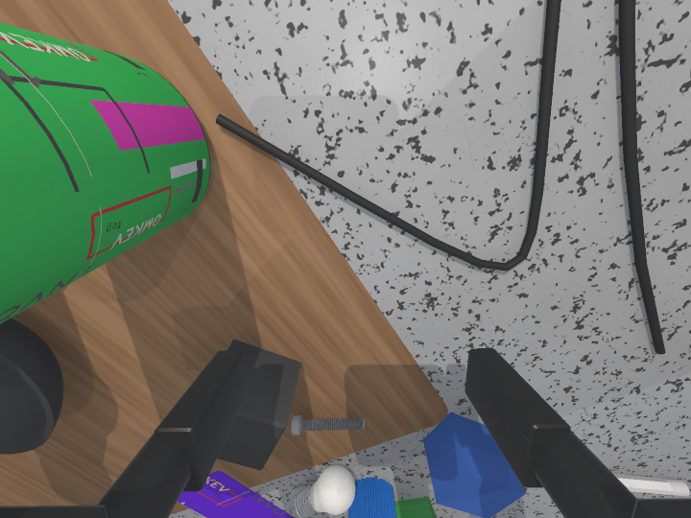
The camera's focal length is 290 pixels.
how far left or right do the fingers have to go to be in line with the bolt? 0.6 in left.
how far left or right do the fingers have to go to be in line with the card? 3.3 in left.
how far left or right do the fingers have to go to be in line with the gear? 0.5 in right.
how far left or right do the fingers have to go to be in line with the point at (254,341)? 1.8 in left.
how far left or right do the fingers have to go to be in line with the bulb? 0.5 in left.
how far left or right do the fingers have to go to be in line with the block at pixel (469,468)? 2.1 in right.
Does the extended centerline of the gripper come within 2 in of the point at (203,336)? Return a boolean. False
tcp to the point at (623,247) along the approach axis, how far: About 1.0 in.
